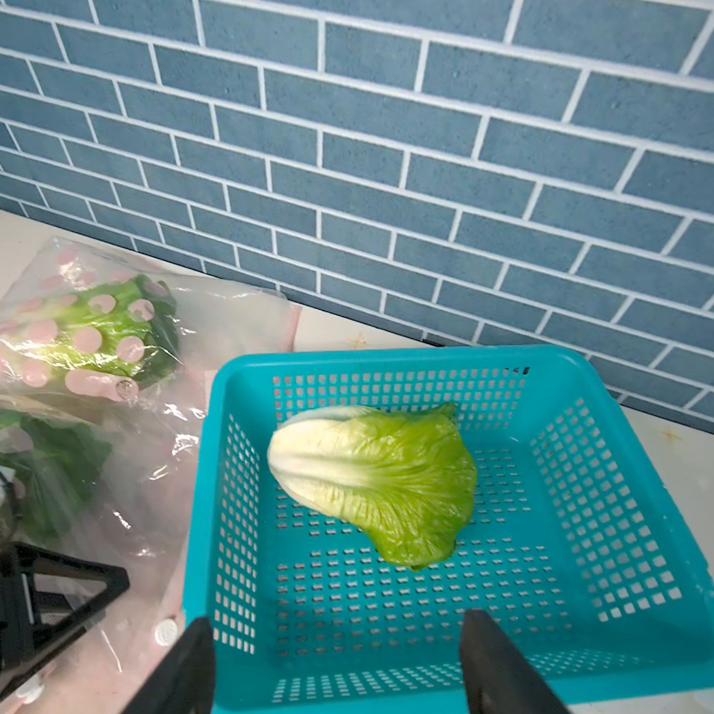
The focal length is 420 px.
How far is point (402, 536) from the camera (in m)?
0.34
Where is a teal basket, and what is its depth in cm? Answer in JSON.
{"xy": [567, 520], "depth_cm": 39.8}
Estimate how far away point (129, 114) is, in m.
0.50
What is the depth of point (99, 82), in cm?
48.6
